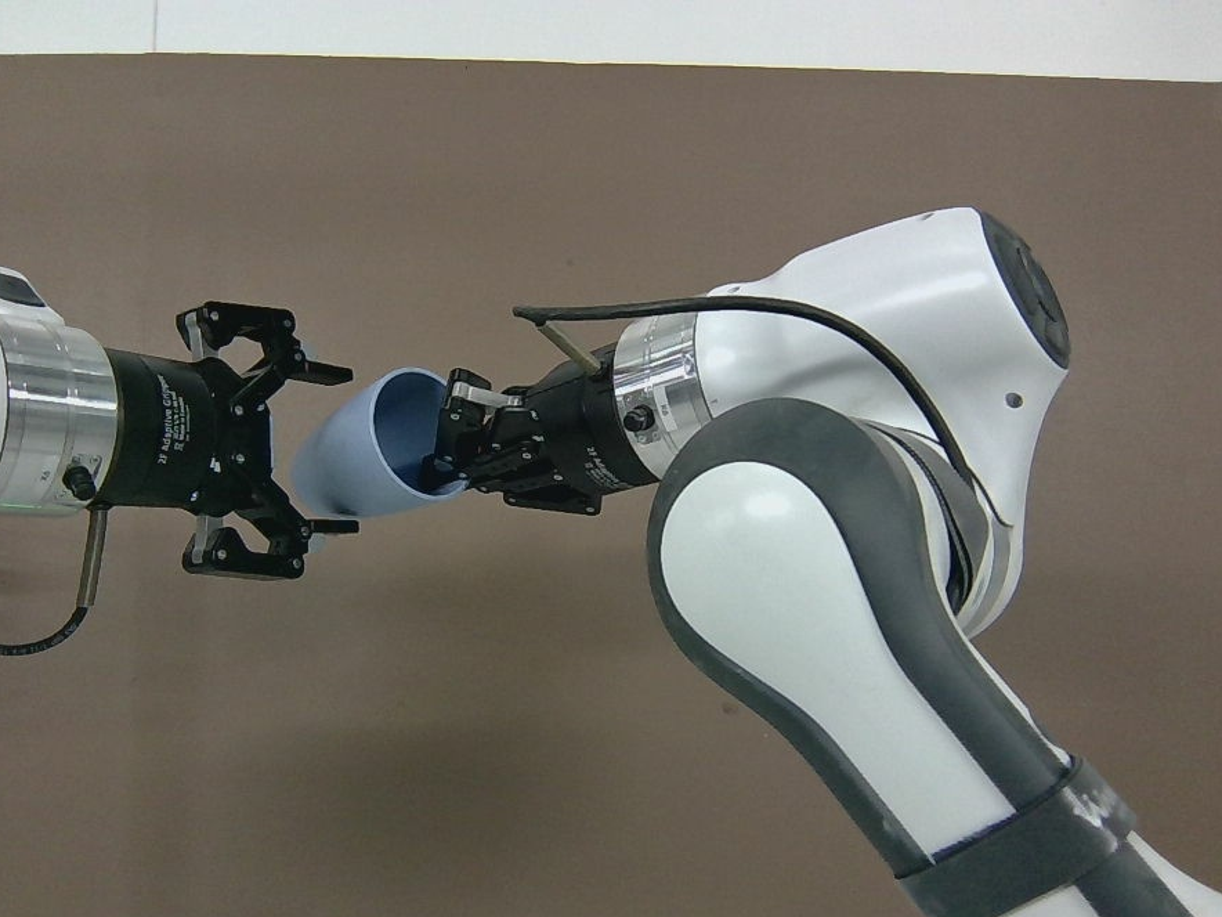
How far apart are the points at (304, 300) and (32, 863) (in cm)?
54.8
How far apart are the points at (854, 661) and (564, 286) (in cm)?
64.2
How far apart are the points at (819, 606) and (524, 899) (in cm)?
62.4
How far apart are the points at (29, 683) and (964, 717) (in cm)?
82.1
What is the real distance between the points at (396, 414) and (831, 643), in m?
0.367
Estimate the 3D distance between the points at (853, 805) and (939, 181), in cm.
75.3
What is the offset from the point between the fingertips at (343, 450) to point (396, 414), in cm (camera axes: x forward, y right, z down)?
1.7, 2.9, -2.3
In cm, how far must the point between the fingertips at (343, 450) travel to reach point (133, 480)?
15.5
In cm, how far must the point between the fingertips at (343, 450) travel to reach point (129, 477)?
15.7
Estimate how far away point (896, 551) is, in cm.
28.6
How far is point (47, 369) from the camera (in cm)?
39.3
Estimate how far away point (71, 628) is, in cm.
83.9
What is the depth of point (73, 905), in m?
0.812
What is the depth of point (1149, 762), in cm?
83.7
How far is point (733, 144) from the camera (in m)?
0.886
